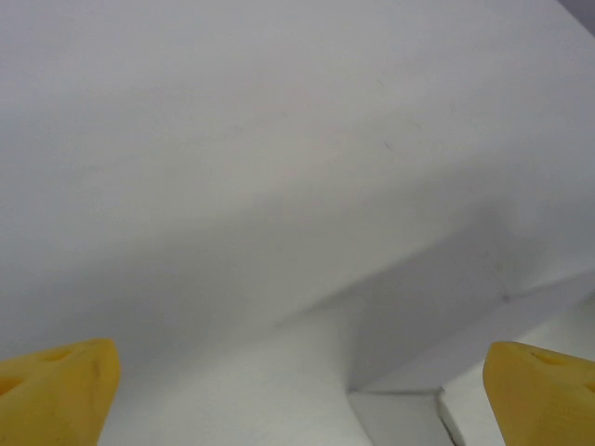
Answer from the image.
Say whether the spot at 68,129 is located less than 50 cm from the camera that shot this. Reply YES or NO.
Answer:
YES
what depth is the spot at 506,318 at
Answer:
About 24.6 cm from the camera.
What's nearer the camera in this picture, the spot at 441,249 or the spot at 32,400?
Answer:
Pretty sure it's the spot at 32,400.
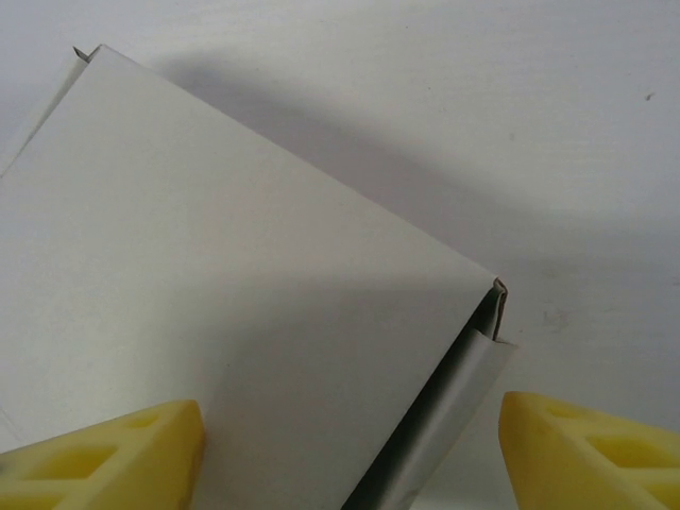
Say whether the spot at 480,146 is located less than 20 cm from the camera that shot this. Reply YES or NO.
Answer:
YES
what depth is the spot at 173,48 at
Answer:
About 17.4 cm from the camera.
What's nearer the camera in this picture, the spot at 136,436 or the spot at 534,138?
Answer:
Pretty sure it's the spot at 136,436.
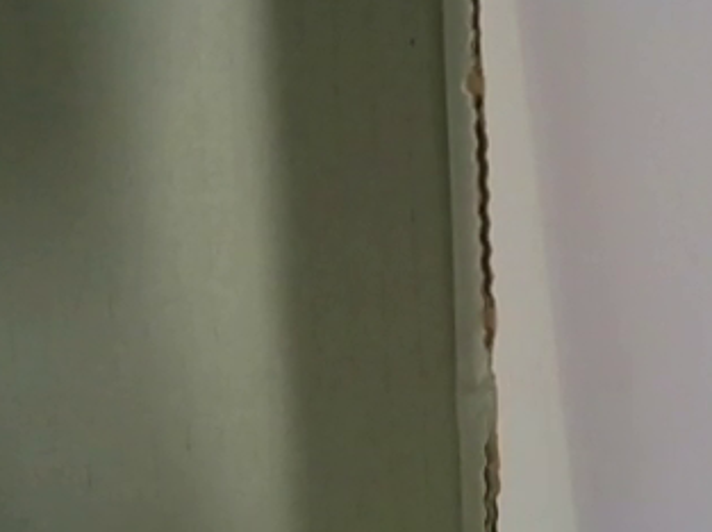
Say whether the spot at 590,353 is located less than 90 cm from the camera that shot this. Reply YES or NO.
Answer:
YES
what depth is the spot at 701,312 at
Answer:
About 45.6 cm from the camera.
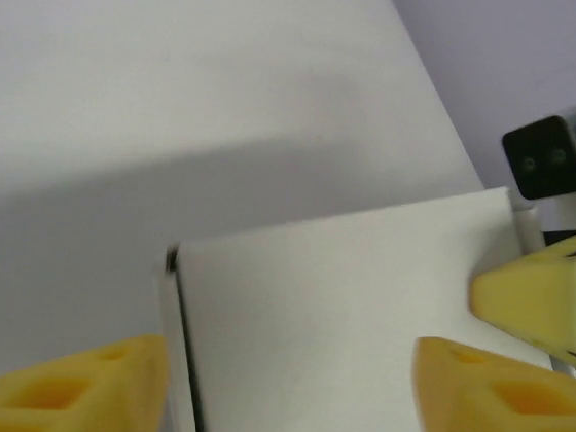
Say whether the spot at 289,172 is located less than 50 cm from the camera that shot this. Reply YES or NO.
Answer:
YES
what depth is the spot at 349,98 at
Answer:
About 38.5 cm from the camera.
